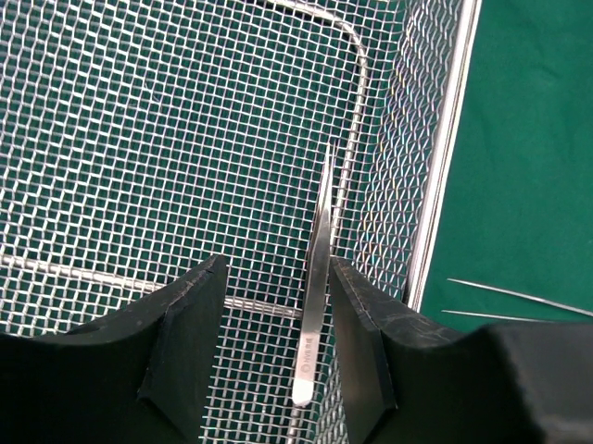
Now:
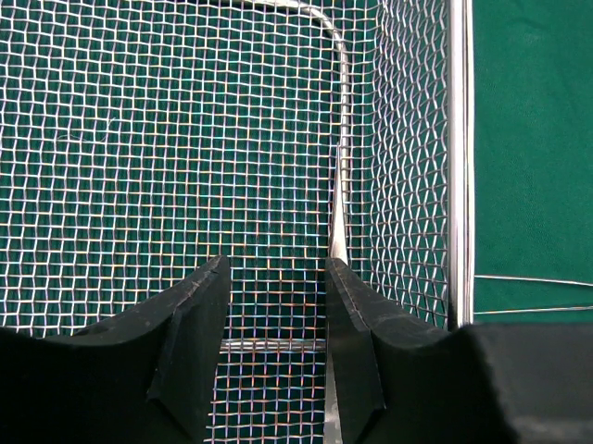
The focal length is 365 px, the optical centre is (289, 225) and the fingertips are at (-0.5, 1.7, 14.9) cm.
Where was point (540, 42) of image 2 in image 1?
[552, 88]
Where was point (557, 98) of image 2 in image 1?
[557, 140]
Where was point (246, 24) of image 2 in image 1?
[285, 28]
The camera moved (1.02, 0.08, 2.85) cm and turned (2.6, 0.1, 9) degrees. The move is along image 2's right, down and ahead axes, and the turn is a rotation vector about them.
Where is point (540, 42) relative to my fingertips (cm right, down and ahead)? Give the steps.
In image 1: (552, 88)
Lens distortion: small
With the camera's turn undone = (552, 88) rotated by (-2.6, -0.1, -9) degrees = (523, 68)
Disparity in y = 68 - 42 = 26 px
Pixels from centre = 68 - 225 = -157 px
Depth = (focal length * move down - pixels from centre * move ahead) / disparity = (365 * 0.08 - (-157) * 2.85) / 26 = (29.2 - (-447.45)) / 26 = 476.65 / 26 = 18.3 cm
Right of the camera ≈ 12.8 cm
Down from the camera ≈ -9.3 cm
Offset = (right, down, depth) - fingertips = (12.8, -9.3, 18.3) - (-0.5, 1.7, 14.9) = (13.3, -11.0, 3.4) cm
Between the fingers? no
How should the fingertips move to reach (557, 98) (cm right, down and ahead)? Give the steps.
In image 1: (557, 140)
Lens distortion: small
With the camera's turn undone = (557, 140) rotated by (-2.6, -0.1, -9) degrees = (538, 117)
Disparity in x = 538 - 557 = -19 px
Pixels from centre = 538 - 289 = 249 px
Depth = (focal length * move right - pixels from centre * move ahead) / disparity = (365 * 1.02 - 249 * 2.85) / (-19) = (372.3 - 709.65) / (-19) = -337.35 / (-19) = 17.8 cm
Right of the camera ≈ 13.3 cm
Down from the camera ≈ -6.3 cm
Offset = (right, down, depth) - fingertips = (13.3, -6.3, 17.8) - (-0.5, 1.7, 14.9) = (13.8, -8.0, 2.9) cm
Between the fingers? no
